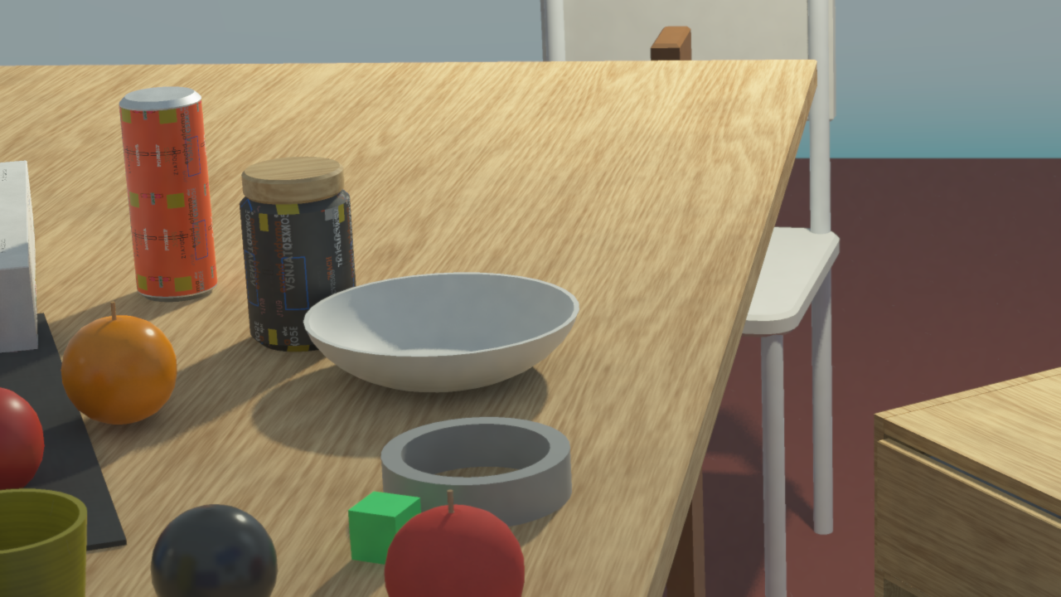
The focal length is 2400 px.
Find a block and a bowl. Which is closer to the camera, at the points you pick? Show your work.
Block: at (379, 524), depth ≈ 113.6 cm
Bowl: at (442, 329), depth ≈ 145.7 cm
Compare the depths: 113.6 < 145.7
Closer: block
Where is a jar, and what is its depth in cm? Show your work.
Position in the image: (293, 245)
Opposite edges: (291, 156), (305, 351)
Apparent size = √((305 − 291)² + (351 − 156)²) = 196 px
Physical size ≈ 11.9 cm
Distance = focal length × physical size ÷ apparent size = 2400 × 11.9 ÷ 196 = 145.7 cm
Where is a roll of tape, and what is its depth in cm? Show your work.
Position in the image: (482, 450)
Opposite edges: (382, 471), (570, 471)
Apparent size = 570 − 382 = 188 px
Physical size ≈ 9.4 cm
Distance = focal length × physical size ÷ apparent size = 2400 × 9.4 ÷ 188 = 120.0 cm
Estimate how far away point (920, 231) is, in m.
5.051
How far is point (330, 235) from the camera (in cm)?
143.8
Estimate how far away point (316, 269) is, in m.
1.438
